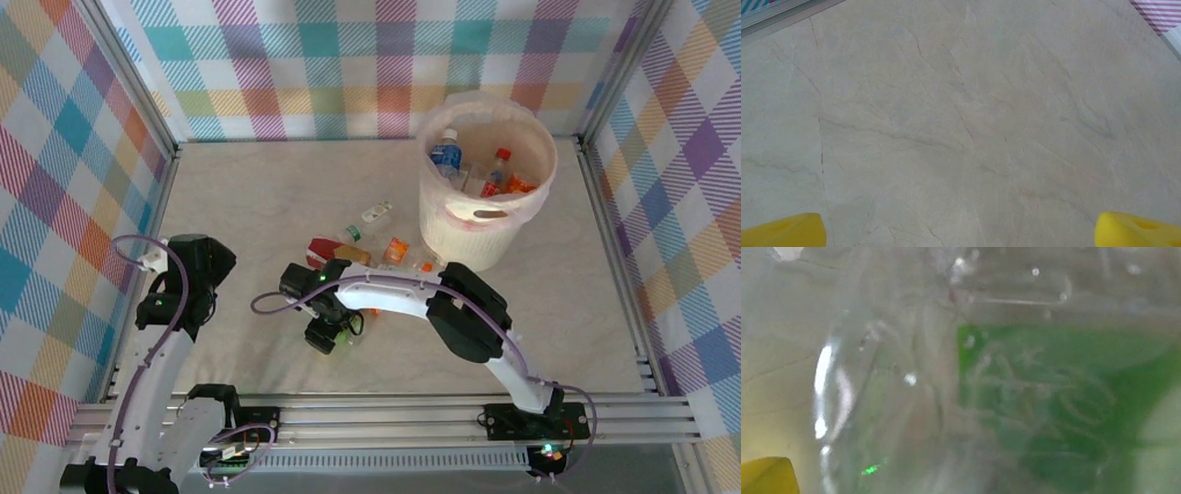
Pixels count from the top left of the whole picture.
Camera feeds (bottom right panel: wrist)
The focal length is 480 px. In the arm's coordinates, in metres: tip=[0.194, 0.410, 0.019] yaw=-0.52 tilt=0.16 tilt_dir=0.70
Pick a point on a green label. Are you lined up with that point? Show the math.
Green label: pixel (1086, 372)
Spot straight below the gripper: (991, 481)
Gap right in the picture ~ 0.017 m
Gap up in the picture ~ 0.023 m
Picture right, in the arm's axes = (cos(yaw), sin(yaw)) = (cos(-0.52), sin(-0.52)) = (0.868, -0.497)
Picture up, in the arm's axes = (-sin(yaw), cos(yaw)) = (0.497, 0.868)
Move = gap right * picture right + gap up * picture up = 0.017 * (0.868, -0.497) + 0.023 * (0.497, 0.868) = (0.026, 0.012) m
Goal = tip + move = (0.194, 0.410) + (0.026, 0.012) = (0.220, 0.422) m
Distance to move = sqrt(0.026**2 + 0.012**2) = 0.029 m
Lined up (within 0.02 m)? 0.029 >= 0.02, so no
